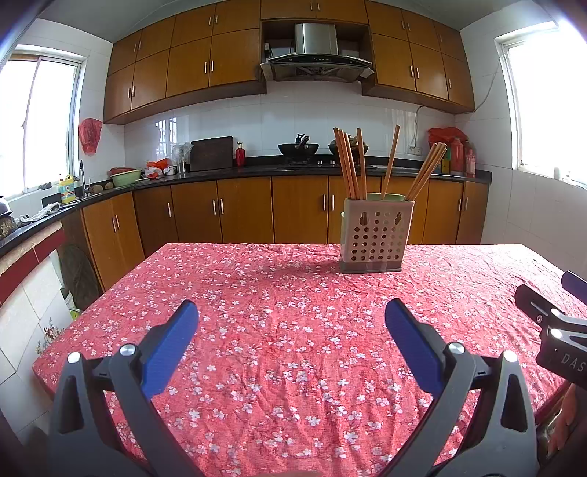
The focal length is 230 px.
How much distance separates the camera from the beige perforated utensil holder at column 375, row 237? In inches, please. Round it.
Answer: I'd say 15in.
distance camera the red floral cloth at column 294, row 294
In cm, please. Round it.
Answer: 36cm, roughly.
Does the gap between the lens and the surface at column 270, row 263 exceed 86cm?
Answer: Nope.
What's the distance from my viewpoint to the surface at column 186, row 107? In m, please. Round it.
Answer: Approximately 1.74m.
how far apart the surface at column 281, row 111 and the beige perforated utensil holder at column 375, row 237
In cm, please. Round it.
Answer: I get 181cm.
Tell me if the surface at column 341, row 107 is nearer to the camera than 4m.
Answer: Yep.
